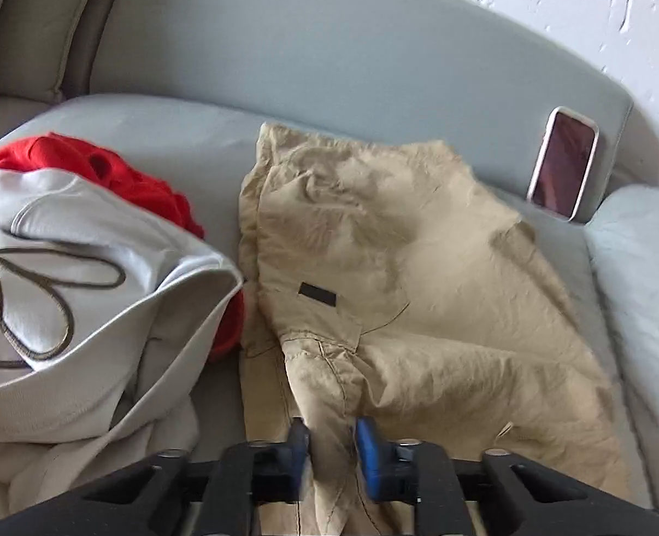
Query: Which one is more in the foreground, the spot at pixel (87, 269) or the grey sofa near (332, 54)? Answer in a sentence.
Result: Of the spot at pixel (87, 269) and the grey sofa near (332, 54), the shallower in depth is the spot at pixel (87, 269).
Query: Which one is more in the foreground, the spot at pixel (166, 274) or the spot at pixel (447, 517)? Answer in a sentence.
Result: Of the spot at pixel (166, 274) and the spot at pixel (447, 517), the shallower in depth is the spot at pixel (447, 517).
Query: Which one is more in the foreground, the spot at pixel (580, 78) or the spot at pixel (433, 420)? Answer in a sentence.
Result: Of the spot at pixel (580, 78) and the spot at pixel (433, 420), the shallower in depth is the spot at pixel (433, 420).
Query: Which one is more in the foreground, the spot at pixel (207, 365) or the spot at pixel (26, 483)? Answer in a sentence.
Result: Of the spot at pixel (207, 365) and the spot at pixel (26, 483), the shallower in depth is the spot at pixel (26, 483).
